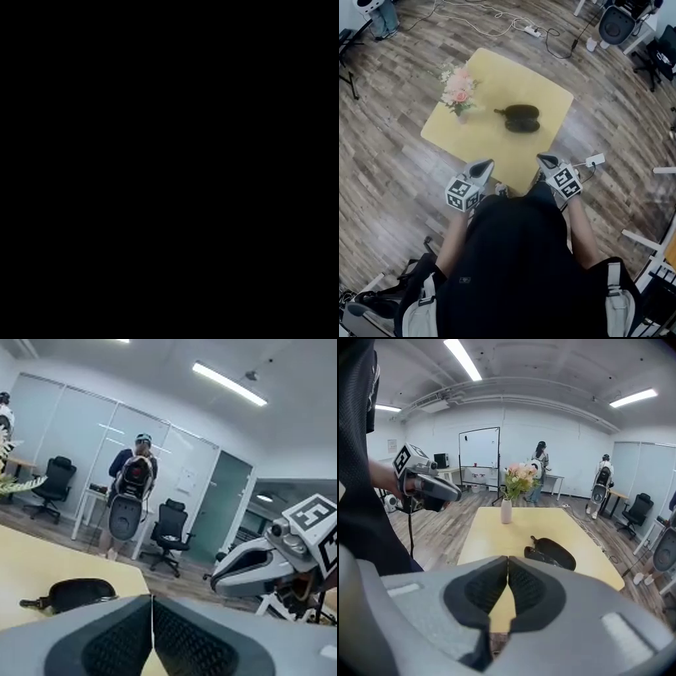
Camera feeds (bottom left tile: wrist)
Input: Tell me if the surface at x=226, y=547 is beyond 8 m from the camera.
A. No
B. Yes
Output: A.
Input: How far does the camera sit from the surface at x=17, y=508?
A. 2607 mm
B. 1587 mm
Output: A.
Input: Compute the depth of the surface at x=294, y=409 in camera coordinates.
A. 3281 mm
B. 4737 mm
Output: A.
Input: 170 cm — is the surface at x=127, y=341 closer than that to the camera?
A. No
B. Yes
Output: A.
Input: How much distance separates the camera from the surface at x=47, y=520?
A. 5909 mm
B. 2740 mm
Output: B.
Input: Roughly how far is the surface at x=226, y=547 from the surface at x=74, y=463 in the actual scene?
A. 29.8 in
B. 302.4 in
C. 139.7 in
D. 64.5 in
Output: C.
